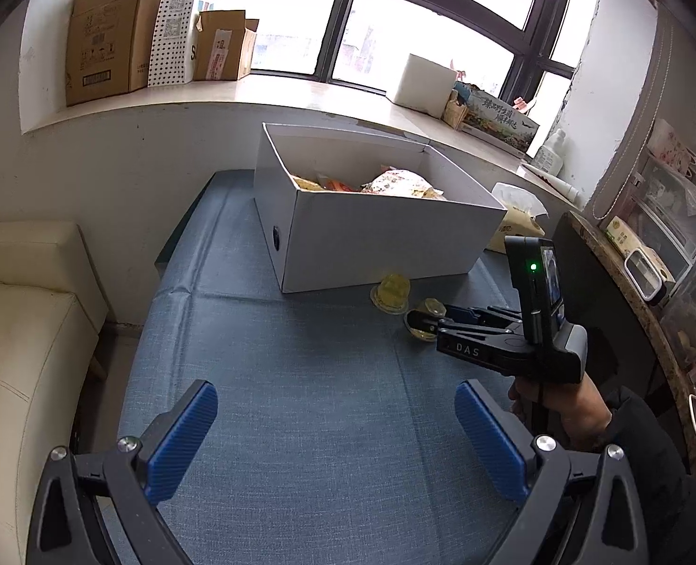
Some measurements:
Q: the depth at the surface at 168,147?
(A) 10.8 centimetres (B) 81.1 centimetres (C) 21.1 centimetres (D) 41.4 centimetres
A: (D) 41.4 centimetres
Q: Give me the direct distance from the surface at 336,51 to the surface at 563,158.
(A) 81.7 centimetres (B) 48.7 centimetres
A: (A) 81.7 centimetres
Q: In this image, is the surface at 336,51 over 36 centimetres away from the camera?
(A) Yes (B) No
A: (A) Yes
Q: How far back from the lens is the surface at 292,218?
(A) 23.7 centimetres (B) 5.1 centimetres (C) 11.0 centimetres
A: (A) 23.7 centimetres
Q: Is the surface at 149,388 less than 10 centimetres out from the lens?
(A) No (B) Yes
A: (A) No
Q: What's the camera's distance to the surface at 490,233?
(A) 174.3 centimetres (B) 381.5 centimetres (C) 79.6 centimetres (D) 36.4 centimetres
A: (D) 36.4 centimetres
Q: When you look at this photo, can you tell me which of the two, the surface at 563,158 or the surface at 383,241, is positioned farther away from the camera that took it?
(A) the surface at 383,241 (B) the surface at 563,158
A: (B) the surface at 563,158
Q: Estimate the true distance between the surface at 168,147 and the surface at 149,388.
(A) 43.7 centimetres (B) 25.4 centimetres
A: (A) 43.7 centimetres
